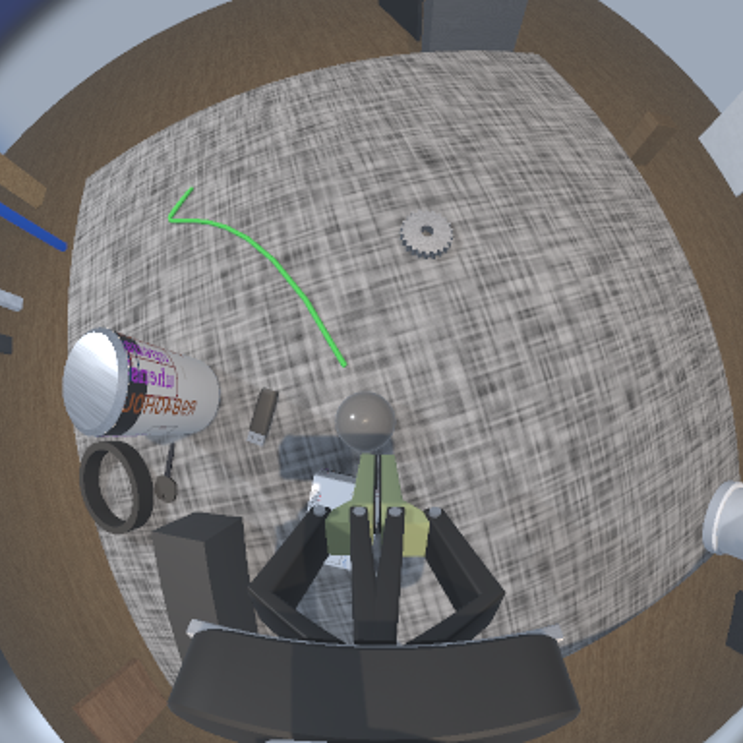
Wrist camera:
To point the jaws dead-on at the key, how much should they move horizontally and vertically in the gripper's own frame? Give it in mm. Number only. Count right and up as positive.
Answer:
(-194, -76)
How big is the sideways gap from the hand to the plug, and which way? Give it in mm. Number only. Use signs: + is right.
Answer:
-92
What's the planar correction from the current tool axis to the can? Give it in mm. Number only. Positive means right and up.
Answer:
(-137, 40)
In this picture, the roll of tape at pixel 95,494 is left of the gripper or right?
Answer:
left
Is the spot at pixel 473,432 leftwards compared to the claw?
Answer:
Nope
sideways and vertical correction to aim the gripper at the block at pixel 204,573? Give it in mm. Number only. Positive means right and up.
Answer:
(-119, -91)
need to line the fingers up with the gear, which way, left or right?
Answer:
right
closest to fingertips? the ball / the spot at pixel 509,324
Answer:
ball
